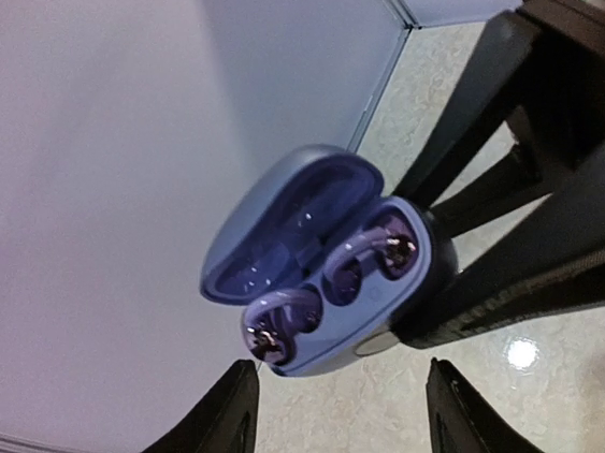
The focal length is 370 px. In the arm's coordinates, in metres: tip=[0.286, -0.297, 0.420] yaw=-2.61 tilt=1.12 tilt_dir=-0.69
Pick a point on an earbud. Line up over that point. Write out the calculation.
Earbud: at (283, 313)
Going straight down, the gripper lands at: (342, 380)
Offset right in the image ≈ -0.006 m
Offset up in the image ≈ 0.016 m
Image right, in the arm's axes = (cos(yaw), sin(yaw)) = (cos(-2.61), sin(-2.61)) = (-0.862, -0.507)
Image up, in the arm's axes = (-sin(yaw), cos(yaw)) = (0.507, -0.862)
Move = offset right × image right + offset up × image up = -0.006 × (-0.862, -0.507) + 0.016 × (0.507, -0.862) = (0.013, -0.011) m
Target = tip + move = (0.286, -0.297) + (0.013, -0.011) = (0.299, -0.308) m
Length of the move = √(0.013² + (-0.011)²) = 0.017 m
Lined up before the move (within 0.02 m)? 0.017 < 0.02, so yes
